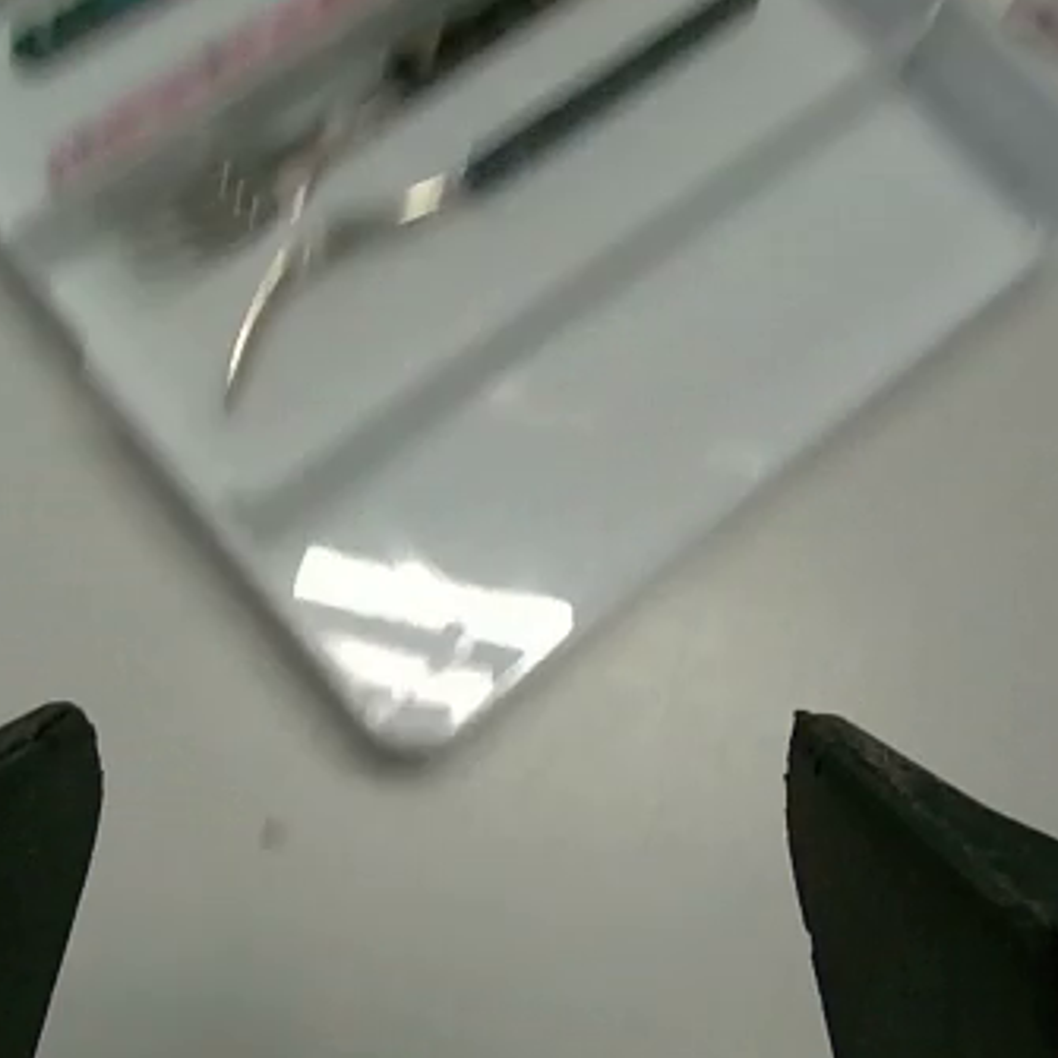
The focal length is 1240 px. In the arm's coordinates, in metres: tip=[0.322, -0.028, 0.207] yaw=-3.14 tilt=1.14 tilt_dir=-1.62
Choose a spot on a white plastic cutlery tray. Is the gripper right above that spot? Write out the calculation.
White plastic cutlery tray: pixel (494, 418)
Going straight down, the gripper lands at: (388, 836)
Error right in the picture ~ 0.027 m
Error up in the picture ~ 0.119 m
Picture right, in the arm's axes = (cos(yaw), sin(yaw)) = (cos(-3.14), sin(-3.14)) = (-1.000, -0.002)
Picture up, in the arm's axes = (-sin(yaw), cos(yaw)) = (0.002, -1.000)
Move = error right * picture right + error up * picture up = 0.027 * (-1.000, -0.002) + 0.119 * (0.002, -1.000) = (-0.027, -0.119) m
Target = tip + move = (0.322, -0.028) + (-0.027, -0.119) = (0.295, -0.147) m
Length of the move = sqrt((-0.027)**2 + (-0.119)**2) = 0.122 m
Lined up (within 0.02 m)? 0.122 >= 0.02, so no
